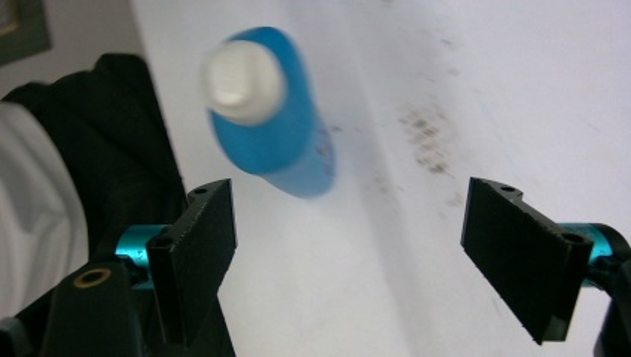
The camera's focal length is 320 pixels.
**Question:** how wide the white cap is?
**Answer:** 0.032 m

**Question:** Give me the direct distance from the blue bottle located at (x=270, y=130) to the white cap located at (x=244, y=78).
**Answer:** 0.028 m

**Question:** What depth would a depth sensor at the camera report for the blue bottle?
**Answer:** 0.146 m

